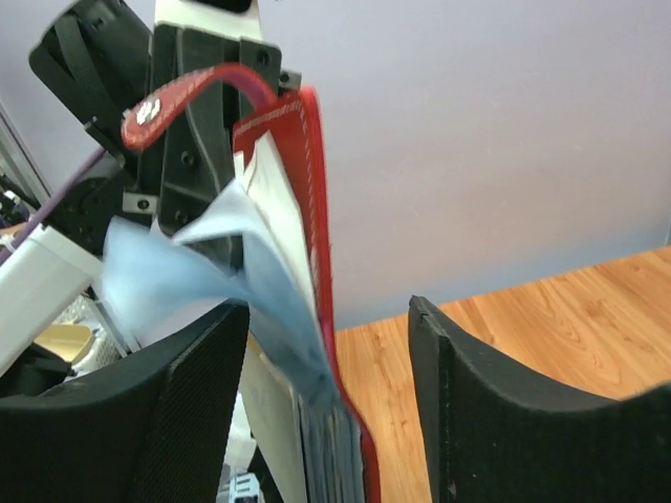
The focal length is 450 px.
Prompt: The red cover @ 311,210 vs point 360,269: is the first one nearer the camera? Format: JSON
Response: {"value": true}

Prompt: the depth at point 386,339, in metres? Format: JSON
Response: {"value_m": 0.753}

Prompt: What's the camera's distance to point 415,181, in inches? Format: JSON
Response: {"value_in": 28.0}

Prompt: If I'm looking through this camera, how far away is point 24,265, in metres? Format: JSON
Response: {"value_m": 0.321}

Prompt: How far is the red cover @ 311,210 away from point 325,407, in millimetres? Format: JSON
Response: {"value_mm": 56}

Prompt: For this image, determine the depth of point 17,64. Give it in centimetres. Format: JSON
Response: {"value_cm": 56.2}

